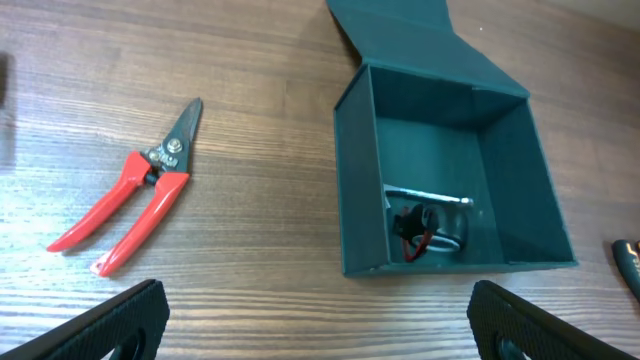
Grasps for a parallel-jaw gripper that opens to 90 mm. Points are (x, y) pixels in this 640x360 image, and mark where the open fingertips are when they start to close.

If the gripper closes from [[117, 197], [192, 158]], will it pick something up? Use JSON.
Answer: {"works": false, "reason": "too_narrow"}

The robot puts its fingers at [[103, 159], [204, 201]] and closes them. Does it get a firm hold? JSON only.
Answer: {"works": true}

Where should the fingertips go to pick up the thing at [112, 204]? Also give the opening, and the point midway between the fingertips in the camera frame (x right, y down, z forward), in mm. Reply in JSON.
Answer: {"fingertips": [[118, 155], [193, 199]], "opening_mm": 71, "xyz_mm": [-139, -3, 274]}

